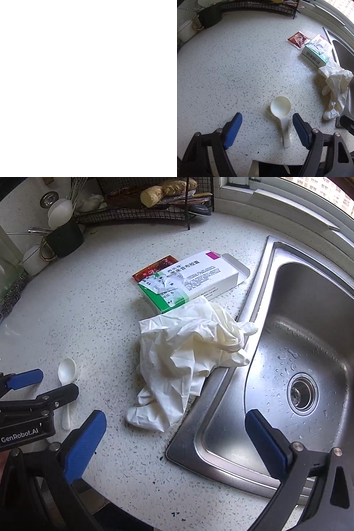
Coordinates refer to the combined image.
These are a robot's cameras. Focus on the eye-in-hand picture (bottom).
1. Which sits in front relative to the camera, the point at (299, 340) or the point at (105, 331)?
point at (105, 331)
2. How far off is the point at (79, 384) from whoever took this picture in inches? Just the number.
6.6
3. Which of the point at (266, 446) or the point at (98, 321) is the shorter distance from the camera?
point at (266, 446)
4. Distance of the point at (299, 340) relative to the point at (119, 322) in inches? Just the number.
16.8
